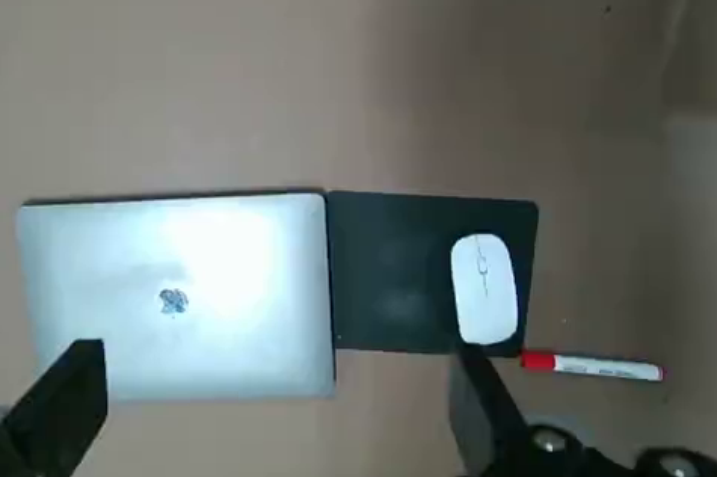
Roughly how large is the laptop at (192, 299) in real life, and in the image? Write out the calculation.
Real span ≈ 30.4 cm
Opposite edges: (29, 306), (329, 294)
Span in the image = √((329 - 29)² + (306 - 294)²) = 300 px
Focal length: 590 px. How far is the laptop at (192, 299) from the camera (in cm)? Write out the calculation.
Depth = focal length · real span / span in the image = 590 · 30.4 / 300 = 59.8 cm
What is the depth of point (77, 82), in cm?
55.8
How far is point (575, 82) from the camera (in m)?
0.55
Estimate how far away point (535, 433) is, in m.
0.10
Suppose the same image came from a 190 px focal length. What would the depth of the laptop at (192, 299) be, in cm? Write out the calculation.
Depth = focal length · real span / span in the image = 190 · 30.4 / 300 = 19.3 cm
